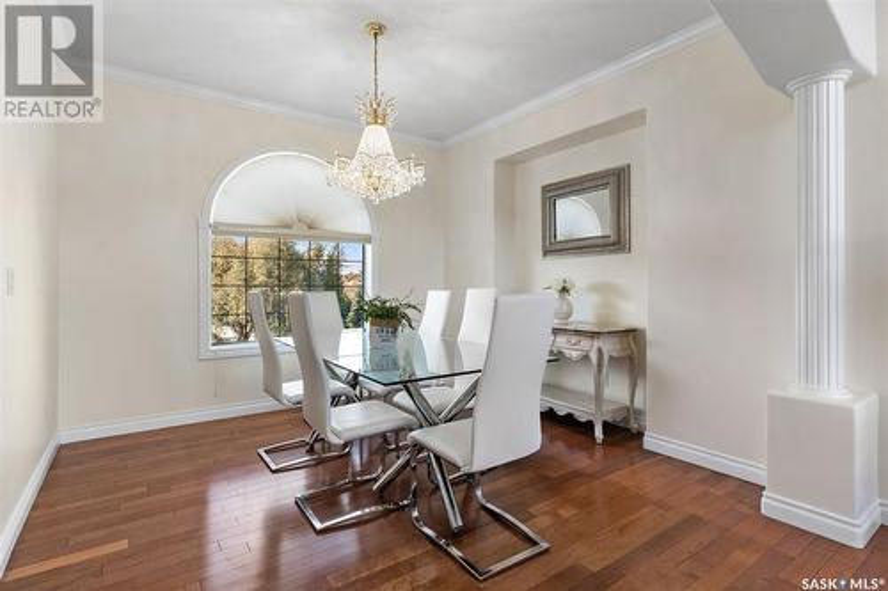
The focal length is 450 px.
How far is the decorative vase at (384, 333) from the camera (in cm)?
297.9
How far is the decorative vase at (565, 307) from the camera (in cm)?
368.8
